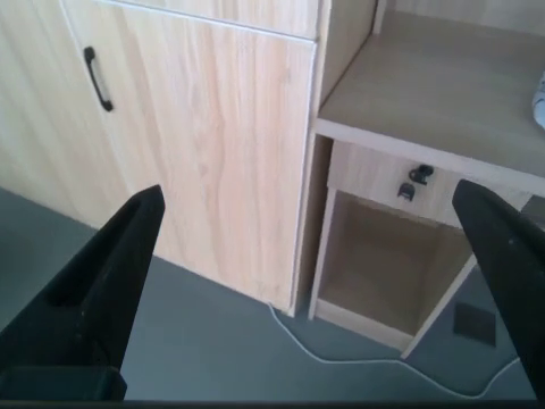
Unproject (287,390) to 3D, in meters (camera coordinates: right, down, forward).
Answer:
(0.039, 0.452, 0.900)

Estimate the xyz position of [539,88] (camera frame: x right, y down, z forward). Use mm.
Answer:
(377, -164, 529)

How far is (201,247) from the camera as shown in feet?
3.004

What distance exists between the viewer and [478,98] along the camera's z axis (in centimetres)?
57.2

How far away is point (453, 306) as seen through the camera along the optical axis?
1029 mm

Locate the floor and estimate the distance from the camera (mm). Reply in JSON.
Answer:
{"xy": [216, 352], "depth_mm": 952}

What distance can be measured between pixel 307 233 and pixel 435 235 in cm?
46.6

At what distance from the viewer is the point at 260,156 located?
0.627 meters

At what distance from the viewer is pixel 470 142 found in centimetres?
50.3

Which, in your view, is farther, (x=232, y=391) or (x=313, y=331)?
(x=313, y=331)

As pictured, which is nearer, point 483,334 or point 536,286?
point 536,286

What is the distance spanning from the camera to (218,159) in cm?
67.5

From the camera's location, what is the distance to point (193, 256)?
96.1cm

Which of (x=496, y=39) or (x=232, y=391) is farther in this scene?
(x=232, y=391)

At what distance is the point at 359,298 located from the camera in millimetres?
940

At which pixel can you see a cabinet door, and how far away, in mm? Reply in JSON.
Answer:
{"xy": [204, 136], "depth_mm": 649}

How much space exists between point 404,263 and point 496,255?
0.954 meters

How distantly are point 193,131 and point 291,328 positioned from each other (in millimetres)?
603

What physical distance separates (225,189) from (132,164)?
0.741ft
